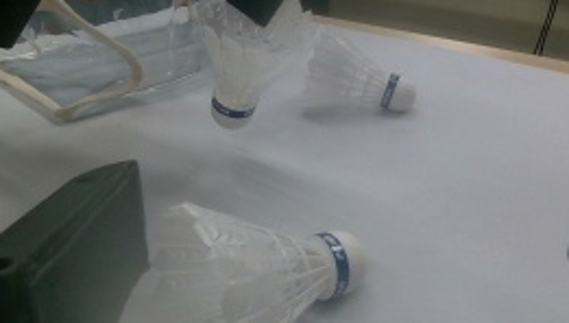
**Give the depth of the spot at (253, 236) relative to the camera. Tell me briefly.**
I'd estimate 16.3 cm.

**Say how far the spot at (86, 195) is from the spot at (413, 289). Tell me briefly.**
15.3 cm

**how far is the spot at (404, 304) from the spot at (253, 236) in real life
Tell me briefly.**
Just about 7.1 cm.

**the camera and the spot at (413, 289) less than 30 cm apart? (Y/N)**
Y

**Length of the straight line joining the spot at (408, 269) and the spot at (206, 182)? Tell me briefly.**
Close to 12.8 cm.

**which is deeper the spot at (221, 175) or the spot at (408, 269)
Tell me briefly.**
That's the spot at (221, 175).

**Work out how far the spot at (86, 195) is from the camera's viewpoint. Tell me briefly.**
7.6 cm, roughly.

